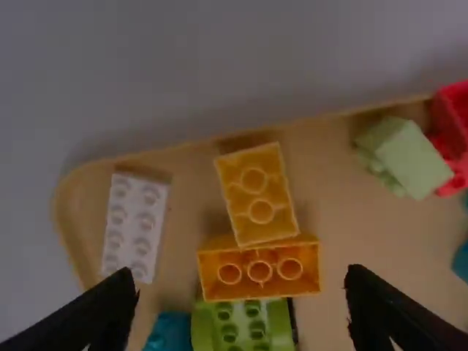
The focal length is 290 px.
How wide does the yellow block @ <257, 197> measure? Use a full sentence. The true width of the yellow block @ <257, 197> is 3.1 cm.
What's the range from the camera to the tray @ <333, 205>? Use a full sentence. From where the picture was taken, the tray @ <333, 205> is about 16.6 cm away.
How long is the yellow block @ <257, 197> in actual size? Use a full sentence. The real-world length of the yellow block @ <257, 197> comes to approximately 4.7 cm.
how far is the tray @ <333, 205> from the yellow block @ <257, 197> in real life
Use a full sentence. As the crow flies, the yellow block @ <257, 197> to the tray @ <333, 205> is 5.2 cm.
